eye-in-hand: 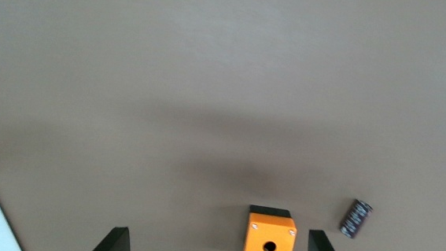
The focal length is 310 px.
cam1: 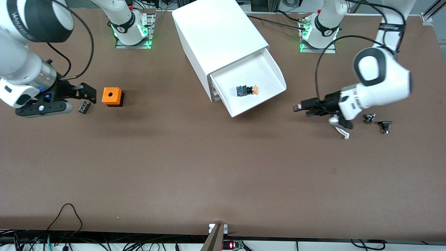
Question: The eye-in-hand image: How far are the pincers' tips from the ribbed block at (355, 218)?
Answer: The ribbed block at (355, 218) is 414 millimetres away.

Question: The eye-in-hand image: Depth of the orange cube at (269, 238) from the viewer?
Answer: Its depth is about 474 millimetres.

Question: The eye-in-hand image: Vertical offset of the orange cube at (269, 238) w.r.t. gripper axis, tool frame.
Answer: 151 millimetres down.

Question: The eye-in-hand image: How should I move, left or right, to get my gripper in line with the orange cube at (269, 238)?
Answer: Right, as far as I can tell.

